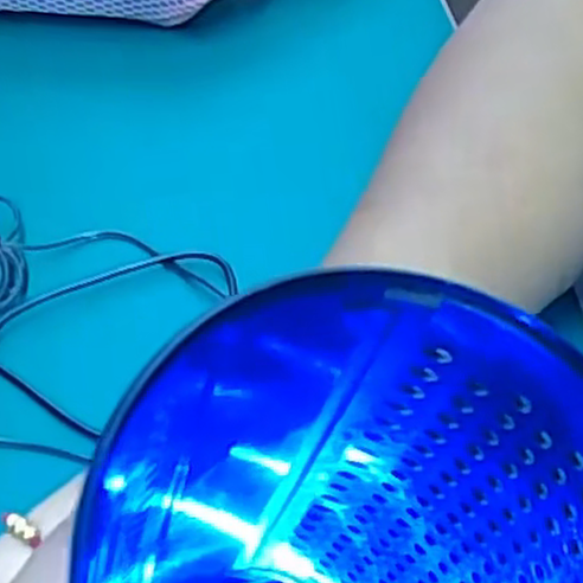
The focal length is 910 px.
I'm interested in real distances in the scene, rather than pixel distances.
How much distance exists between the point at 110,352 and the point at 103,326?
12 millimetres

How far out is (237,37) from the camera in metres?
0.441

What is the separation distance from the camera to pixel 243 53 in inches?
17.58

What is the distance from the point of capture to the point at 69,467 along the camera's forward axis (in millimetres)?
317

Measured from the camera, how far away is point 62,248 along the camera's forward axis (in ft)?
1.200

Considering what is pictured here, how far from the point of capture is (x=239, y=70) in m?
0.451

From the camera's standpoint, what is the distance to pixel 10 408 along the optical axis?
1.074 feet

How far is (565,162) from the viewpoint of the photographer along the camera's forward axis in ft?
0.936

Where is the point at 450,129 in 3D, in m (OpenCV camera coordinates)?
(0.054, -0.054, 0.307)

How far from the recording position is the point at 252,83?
457mm

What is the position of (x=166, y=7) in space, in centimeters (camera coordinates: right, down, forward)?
(-5.8, -13.3, 43.4)

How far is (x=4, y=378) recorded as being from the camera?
0.336 metres

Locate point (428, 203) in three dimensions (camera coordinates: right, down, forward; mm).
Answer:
(43, -27, 285)
